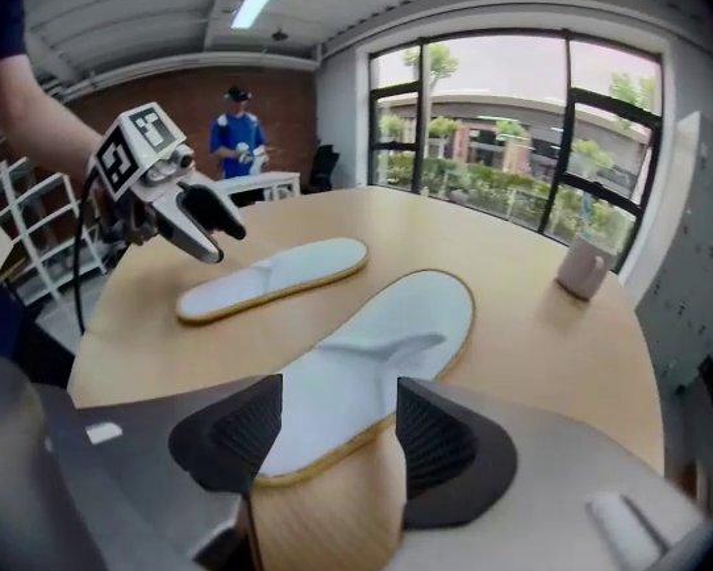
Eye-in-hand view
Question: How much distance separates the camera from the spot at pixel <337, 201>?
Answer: I'd estimate 61.2 centimetres.

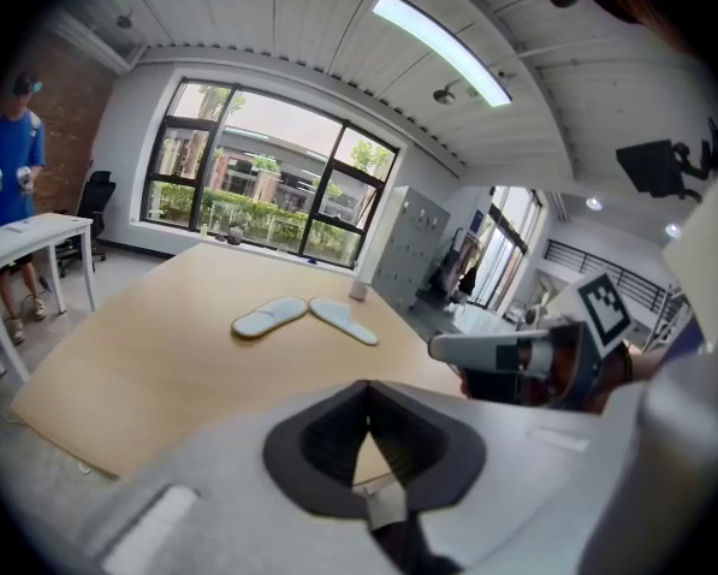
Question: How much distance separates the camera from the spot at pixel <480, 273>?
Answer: I'd estimate 434.1 centimetres.

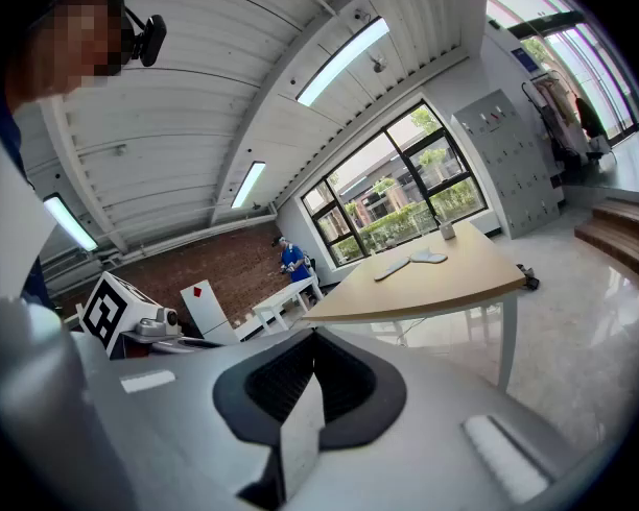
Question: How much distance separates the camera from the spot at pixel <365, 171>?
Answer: I'd estimate 297.3 centimetres.

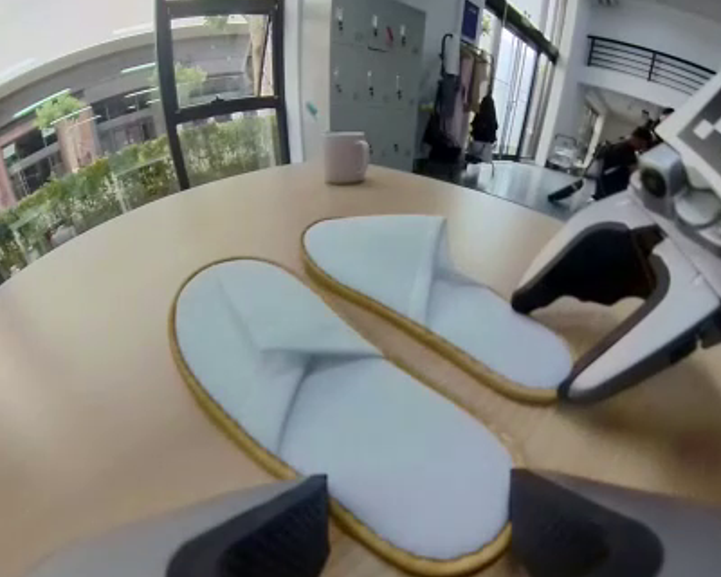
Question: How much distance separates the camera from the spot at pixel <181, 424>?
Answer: I'd estimate 12.1 centimetres.

